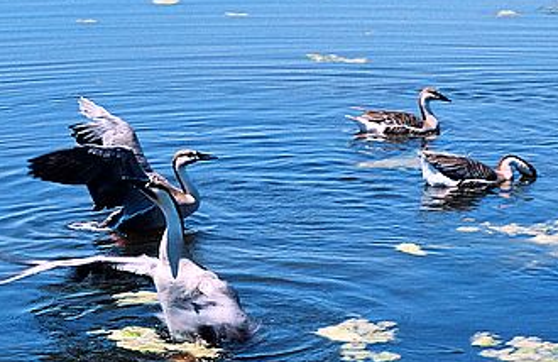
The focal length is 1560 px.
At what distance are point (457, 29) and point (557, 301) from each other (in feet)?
37.1

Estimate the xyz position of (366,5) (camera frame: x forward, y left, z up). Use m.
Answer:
(23.95, -1.33, 2.66)

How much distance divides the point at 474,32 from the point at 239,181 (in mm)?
7713

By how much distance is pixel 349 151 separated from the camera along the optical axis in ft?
52.5

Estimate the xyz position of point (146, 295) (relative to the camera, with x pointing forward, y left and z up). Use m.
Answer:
(11.81, 1.00, -0.86)

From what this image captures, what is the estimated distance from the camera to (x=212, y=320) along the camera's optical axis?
34.0ft

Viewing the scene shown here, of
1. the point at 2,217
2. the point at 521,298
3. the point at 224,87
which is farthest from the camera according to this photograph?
the point at 224,87

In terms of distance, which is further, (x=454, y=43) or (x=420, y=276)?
(x=454, y=43)

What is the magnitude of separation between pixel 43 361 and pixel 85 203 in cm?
434

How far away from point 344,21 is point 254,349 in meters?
12.9

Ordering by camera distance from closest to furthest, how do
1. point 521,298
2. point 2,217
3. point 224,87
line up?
point 521,298 < point 2,217 < point 224,87

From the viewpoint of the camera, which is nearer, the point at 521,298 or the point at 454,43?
the point at 521,298

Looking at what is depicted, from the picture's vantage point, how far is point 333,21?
74.9 ft

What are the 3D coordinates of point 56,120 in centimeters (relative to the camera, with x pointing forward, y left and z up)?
(1744, 245, 66)

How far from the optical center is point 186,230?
13.5 meters

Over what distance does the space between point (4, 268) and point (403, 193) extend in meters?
3.96

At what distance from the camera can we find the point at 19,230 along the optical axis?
44.2 ft

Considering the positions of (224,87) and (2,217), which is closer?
(2,217)

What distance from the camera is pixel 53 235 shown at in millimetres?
13442

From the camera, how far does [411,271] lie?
39.3 ft

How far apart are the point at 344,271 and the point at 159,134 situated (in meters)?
5.24

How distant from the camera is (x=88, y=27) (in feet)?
75.4

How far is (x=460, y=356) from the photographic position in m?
10.1
